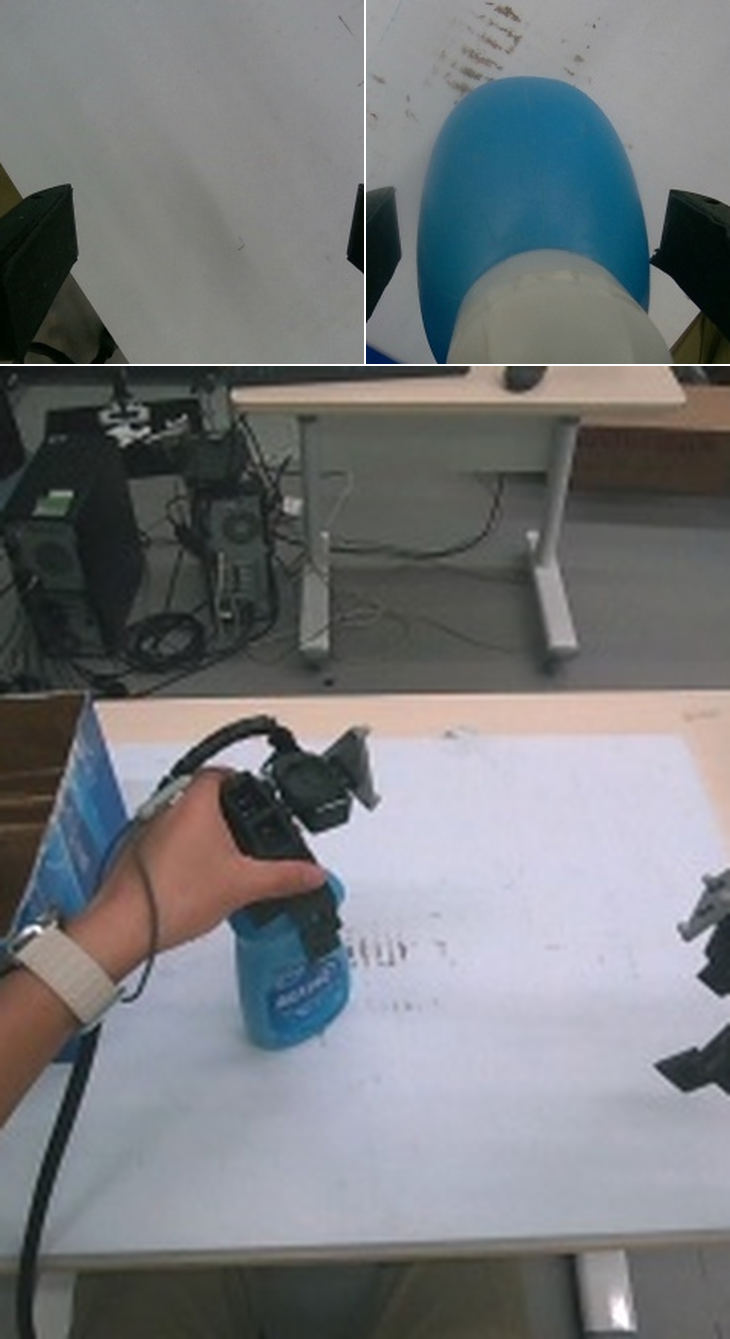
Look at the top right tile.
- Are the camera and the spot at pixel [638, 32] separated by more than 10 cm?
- Yep.
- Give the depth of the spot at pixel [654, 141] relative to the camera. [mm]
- Approx. 242 mm.
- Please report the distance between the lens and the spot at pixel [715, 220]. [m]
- Approx. 0.086 m.
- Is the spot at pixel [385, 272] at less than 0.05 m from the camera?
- Nope.
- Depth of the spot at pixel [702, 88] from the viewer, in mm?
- Approx. 241 mm.
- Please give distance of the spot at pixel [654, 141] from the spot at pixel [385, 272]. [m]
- Approx. 0.203 m.
